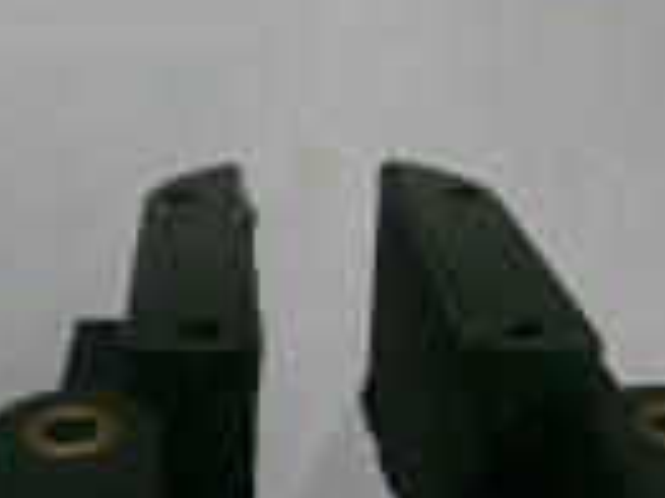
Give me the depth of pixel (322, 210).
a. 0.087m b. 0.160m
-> b
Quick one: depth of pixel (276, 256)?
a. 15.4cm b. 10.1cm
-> a
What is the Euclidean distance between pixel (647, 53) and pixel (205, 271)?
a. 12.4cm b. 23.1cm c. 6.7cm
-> a
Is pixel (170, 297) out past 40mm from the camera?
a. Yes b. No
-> a
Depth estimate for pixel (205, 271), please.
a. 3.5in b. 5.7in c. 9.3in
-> a
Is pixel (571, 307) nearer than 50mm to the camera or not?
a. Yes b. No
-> b
